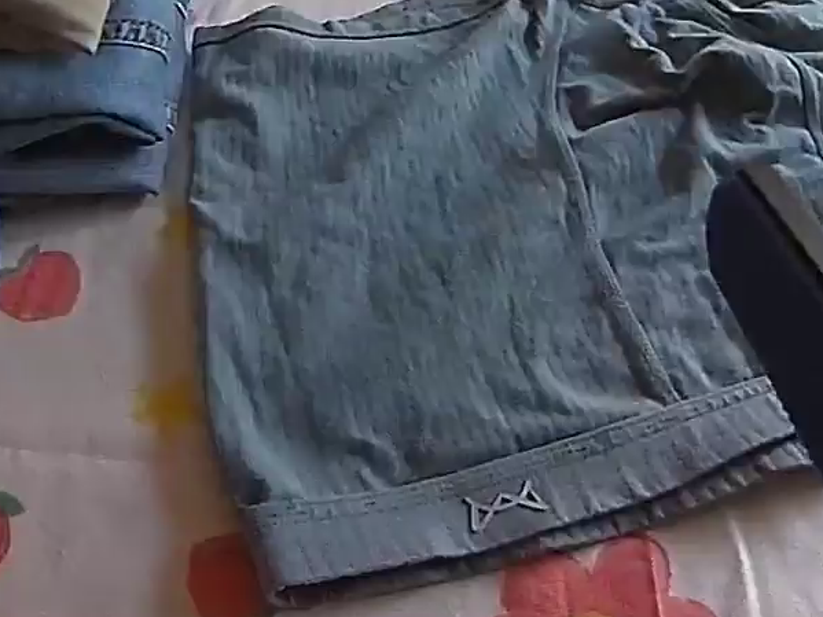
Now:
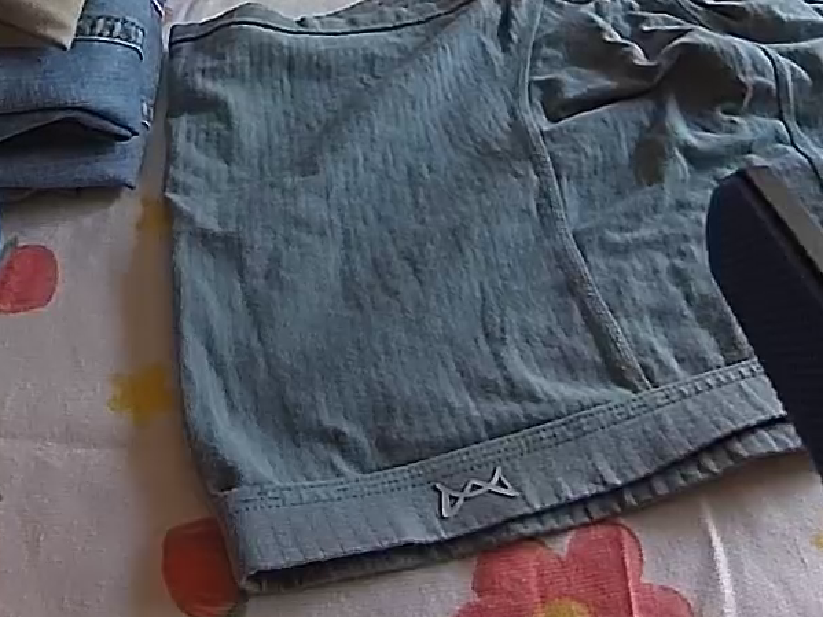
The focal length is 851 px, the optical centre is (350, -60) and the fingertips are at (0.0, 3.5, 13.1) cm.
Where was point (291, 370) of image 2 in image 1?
[319, 382]
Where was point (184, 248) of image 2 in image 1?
[210, 257]
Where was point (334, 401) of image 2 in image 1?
[362, 414]
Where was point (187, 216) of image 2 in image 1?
[213, 224]
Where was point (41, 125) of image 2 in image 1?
[64, 130]
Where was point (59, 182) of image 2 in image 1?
[80, 187]
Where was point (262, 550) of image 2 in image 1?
[291, 565]
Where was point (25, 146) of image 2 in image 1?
[47, 151]
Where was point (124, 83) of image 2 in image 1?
[148, 87]
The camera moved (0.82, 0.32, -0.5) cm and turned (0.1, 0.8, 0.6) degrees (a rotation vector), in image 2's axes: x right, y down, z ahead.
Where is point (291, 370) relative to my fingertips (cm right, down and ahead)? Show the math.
Same point in image 1: (319, 382)
Lens distortion: too large to triangulate
Estimated depth ≈ 28.0 cm
Right of the camera ≈ -2.1 cm
Down from the camera ≈ 15.6 cm
From the fingertips = (right, down, depth) − fingertips = (-2.1, 15.6, 28.0) − (0.0, 3.5, 13.1) = (-2.1, 12.1, 14.9) cm
Would closing now pinch that exact spot? no
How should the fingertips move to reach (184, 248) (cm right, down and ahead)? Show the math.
Same point in image 1: (210, 257)
Lens distortion: too large to triangulate
Estimated depth ≈ 32.4 cm
Right of the camera ≈ -6.7 cm
Down from the camera ≈ 12.4 cm
From the fingertips = (right, down, depth) − fingertips = (-6.7, 12.4, 32.4) − (0.0, 3.5, 13.1) = (-6.7, 8.9, 19.3) cm
Would closing now pinch that exact spot? no
